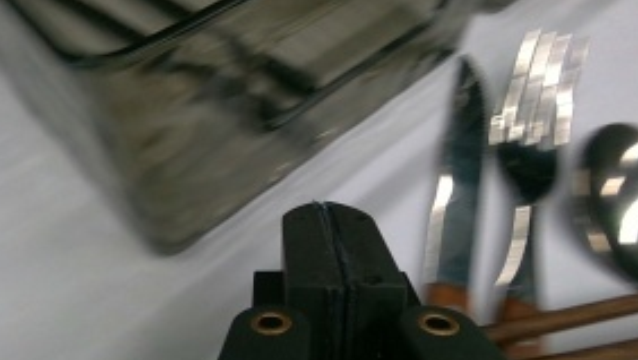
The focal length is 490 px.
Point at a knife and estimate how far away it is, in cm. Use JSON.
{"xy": [449, 247], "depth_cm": 15.0}
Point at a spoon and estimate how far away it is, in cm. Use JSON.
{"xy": [627, 175], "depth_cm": 15.0}
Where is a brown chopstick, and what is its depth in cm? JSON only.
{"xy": [589, 313], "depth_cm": 13.2}
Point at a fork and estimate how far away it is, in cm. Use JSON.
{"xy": [532, 123], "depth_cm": 18.1}
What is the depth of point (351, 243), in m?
0.086
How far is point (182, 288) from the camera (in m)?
0.146
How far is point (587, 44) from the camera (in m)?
0.205
